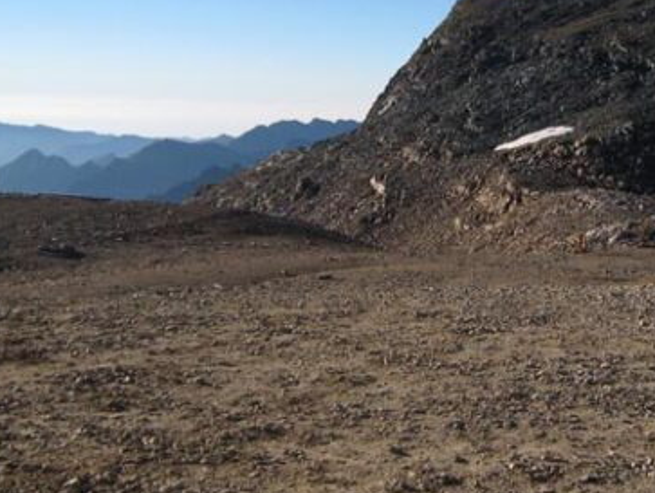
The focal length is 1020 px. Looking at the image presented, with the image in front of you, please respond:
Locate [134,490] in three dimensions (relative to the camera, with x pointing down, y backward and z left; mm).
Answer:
(1445, -6330, 1146)

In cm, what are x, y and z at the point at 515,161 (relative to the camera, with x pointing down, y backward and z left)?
(-242, -2880, -537)

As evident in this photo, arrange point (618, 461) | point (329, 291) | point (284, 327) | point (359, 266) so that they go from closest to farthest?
1. point (618, 461)
2. point (284, 327)
3. point (329, 291)
4. point (359, 266)

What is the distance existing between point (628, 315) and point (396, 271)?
5.34 metres

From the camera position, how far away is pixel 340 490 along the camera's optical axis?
630 centimetres

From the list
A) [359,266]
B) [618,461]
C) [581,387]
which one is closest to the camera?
[618,461]

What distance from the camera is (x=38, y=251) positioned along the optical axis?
18058 mm

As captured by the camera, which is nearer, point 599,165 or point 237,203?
point 599,165

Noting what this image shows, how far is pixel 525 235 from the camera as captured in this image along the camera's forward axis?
74.4 feet

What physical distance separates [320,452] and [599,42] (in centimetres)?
3266

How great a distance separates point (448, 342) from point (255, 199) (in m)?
25.5

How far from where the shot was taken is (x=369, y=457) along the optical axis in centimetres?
686

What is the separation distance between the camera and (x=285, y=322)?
37.4 feet

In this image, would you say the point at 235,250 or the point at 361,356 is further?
the point at 235,250

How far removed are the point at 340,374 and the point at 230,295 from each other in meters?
4.89

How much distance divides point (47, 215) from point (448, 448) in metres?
16.1

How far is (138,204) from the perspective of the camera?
929 inches

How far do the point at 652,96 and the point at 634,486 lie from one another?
2786cm

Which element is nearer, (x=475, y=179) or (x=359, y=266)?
(x=359, y=266)

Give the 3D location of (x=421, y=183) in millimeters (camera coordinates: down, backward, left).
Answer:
(-1877, -30125, -2793)

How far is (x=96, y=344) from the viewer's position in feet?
34.5

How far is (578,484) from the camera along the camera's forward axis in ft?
20.4

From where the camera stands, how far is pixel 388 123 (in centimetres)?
3749
